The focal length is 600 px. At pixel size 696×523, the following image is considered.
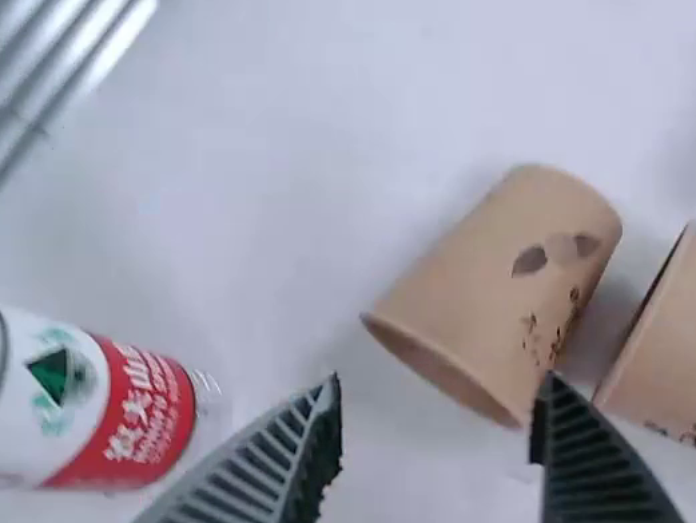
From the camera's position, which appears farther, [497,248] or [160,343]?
[160,343]

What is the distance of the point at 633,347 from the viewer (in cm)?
16.9

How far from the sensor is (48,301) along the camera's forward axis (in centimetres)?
36.6

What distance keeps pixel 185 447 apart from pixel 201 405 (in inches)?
0.76

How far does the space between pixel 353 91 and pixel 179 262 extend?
5.30 inches

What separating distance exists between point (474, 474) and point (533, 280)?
0.09 meters

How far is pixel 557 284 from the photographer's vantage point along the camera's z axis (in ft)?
0.65

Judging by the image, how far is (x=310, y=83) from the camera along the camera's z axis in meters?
0.35

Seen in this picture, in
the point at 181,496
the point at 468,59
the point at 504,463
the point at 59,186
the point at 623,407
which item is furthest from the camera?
the point at 59,186

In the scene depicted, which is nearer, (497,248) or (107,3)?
(497,248)

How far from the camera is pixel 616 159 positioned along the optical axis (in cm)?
26.1

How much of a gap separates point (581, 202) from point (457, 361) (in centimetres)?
7.8

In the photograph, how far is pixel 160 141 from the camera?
1.253 ft

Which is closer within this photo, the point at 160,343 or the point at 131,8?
the point at 160,343

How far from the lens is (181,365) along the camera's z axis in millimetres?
286

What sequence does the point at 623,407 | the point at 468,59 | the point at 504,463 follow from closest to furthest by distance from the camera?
the point at 623,407 → the point at 504,463 → the point at 468,59

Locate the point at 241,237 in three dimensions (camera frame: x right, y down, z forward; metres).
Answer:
(-0.057, -0.013, 0.327)

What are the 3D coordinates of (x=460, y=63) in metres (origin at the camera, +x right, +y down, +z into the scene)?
(0.059, -0.103, 0.316)

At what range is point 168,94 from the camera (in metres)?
0.40

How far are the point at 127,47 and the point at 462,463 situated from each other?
0.36m

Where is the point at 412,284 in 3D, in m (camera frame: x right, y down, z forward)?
(0.022, 0.008, 0.203)

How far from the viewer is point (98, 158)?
0.40 meters

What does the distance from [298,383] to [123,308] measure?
0.399 ft
